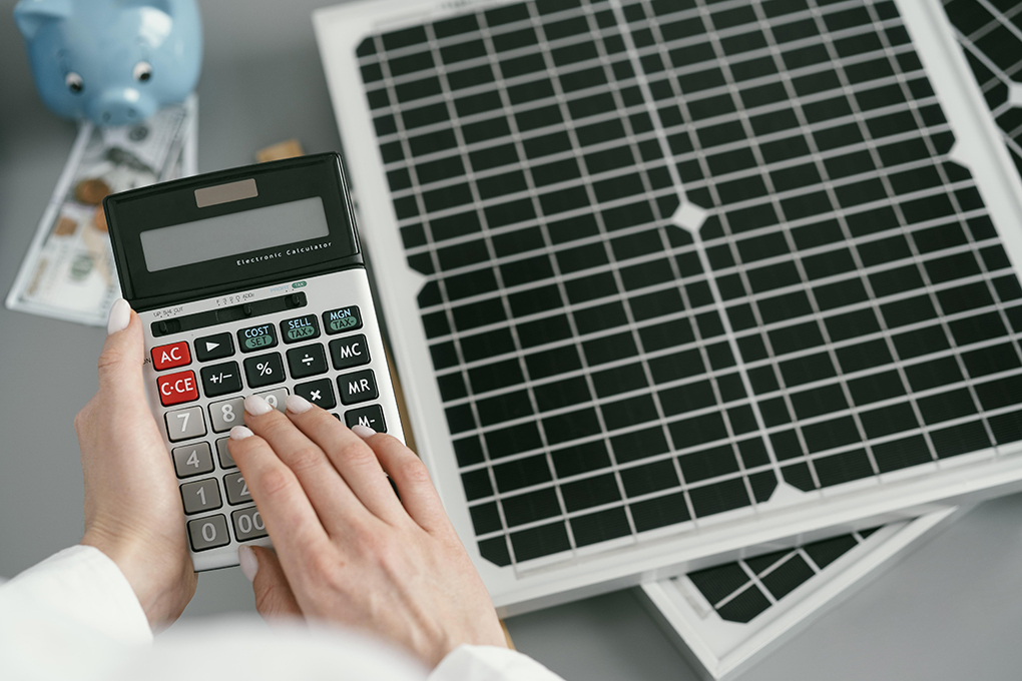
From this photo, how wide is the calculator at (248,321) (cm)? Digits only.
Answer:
10.8
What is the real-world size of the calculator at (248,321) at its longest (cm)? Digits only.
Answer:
17.5
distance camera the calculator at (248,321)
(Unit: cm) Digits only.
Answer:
40.2
